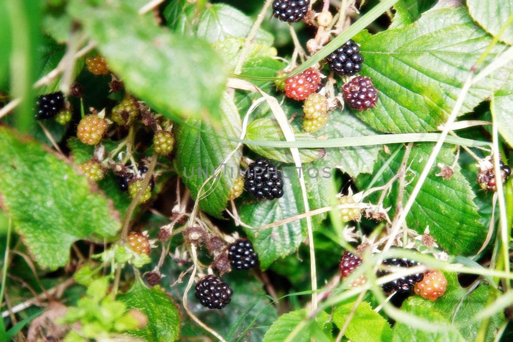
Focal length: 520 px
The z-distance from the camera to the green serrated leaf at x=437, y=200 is 24 centimetres.
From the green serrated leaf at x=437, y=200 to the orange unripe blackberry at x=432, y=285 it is 4 centimetres.
